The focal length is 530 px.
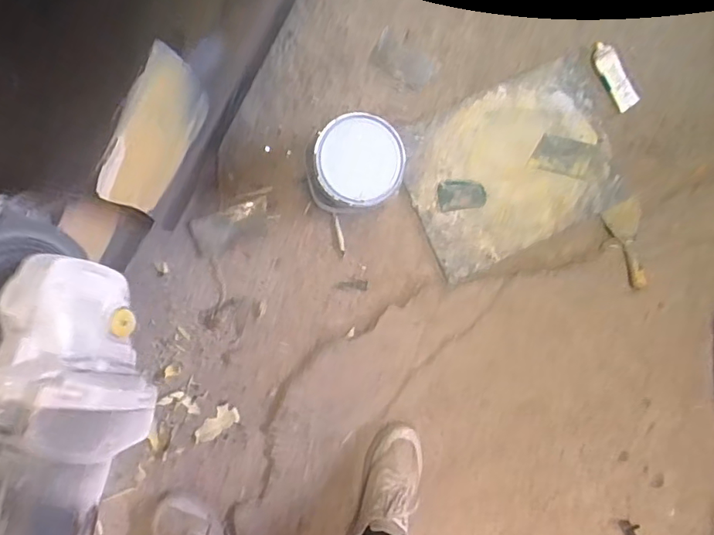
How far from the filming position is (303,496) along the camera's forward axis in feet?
3.409

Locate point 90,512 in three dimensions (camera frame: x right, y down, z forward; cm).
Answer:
(-12.6, 11.5, 25.0)

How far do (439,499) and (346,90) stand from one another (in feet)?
2.753

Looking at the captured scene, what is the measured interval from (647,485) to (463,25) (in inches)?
41.00

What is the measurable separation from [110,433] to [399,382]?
84.4cm

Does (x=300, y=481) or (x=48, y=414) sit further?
(x=300, y=481)

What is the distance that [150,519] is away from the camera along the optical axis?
101.1cm

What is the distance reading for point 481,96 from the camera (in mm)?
1080

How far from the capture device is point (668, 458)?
3.764 ft

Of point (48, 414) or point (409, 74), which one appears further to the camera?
point (409, 74)

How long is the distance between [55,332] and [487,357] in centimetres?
93.9

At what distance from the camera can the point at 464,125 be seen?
3.516ft

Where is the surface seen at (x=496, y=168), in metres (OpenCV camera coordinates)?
(0.282, -0.201, 1.076)

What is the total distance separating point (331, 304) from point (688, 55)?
91.3 centimetres

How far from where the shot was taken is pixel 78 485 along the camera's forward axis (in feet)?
0.796

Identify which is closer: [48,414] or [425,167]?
[48,414]

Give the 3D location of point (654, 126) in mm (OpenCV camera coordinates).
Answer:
(635, -301, 1136)

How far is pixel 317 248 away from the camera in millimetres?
1043

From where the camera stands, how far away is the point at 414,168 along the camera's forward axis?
1056mm

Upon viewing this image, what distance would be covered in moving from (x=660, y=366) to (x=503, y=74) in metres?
0.694

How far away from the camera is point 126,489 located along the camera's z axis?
1.014 meters
